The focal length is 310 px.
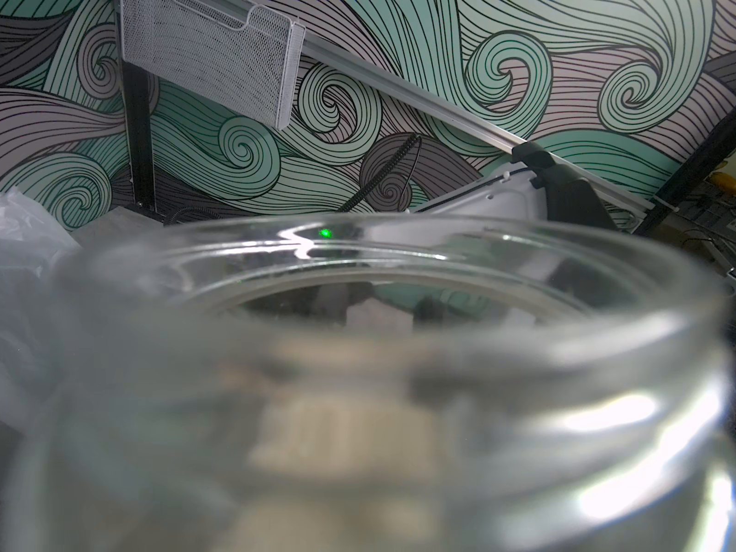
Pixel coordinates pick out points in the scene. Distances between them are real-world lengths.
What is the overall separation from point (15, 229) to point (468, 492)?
0.307 metres

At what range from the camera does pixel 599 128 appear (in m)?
0.583

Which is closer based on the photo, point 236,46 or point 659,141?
point 236,46

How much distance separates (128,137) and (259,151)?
0.278m

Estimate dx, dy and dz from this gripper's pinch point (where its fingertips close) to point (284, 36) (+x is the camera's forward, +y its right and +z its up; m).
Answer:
(0.408, -0.133, 0.412)

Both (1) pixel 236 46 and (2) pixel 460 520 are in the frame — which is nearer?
(2) pixel 460 520

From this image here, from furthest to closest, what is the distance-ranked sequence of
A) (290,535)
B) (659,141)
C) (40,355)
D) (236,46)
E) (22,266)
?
(659,141)
(236,46)
(40,355)
(22,266)
(290,535)

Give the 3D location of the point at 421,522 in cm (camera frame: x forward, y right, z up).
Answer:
(14.4, 2.6, -11.0)

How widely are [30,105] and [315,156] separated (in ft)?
1.469

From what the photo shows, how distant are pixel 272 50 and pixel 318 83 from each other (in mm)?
101

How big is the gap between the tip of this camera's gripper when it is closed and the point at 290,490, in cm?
9.4

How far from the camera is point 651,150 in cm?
59.2

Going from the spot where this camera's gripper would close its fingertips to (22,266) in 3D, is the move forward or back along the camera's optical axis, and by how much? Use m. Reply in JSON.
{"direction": "forward", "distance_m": 0.106}

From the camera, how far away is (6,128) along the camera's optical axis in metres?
0.457

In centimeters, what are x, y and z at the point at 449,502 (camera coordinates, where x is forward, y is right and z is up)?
(6.9, 1.9, -4.8)

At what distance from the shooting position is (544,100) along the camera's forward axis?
1.870 ft

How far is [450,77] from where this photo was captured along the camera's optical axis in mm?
567

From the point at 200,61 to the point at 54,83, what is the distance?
0.740 ft

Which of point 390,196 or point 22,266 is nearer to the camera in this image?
point 22,266

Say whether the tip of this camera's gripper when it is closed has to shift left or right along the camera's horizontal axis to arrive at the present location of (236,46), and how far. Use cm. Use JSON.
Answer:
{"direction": "left", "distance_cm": 21.7}

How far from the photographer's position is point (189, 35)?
1.683 feet

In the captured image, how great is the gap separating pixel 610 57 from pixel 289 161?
61.2 cm

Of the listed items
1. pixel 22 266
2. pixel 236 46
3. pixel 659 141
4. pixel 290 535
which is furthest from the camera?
pixel 659 141

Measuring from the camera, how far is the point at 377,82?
57.1cm

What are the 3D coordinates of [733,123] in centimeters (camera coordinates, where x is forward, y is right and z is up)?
(54.2, 63.6, 24.9)

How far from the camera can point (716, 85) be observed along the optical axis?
529mm

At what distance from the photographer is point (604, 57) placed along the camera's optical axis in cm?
53.0
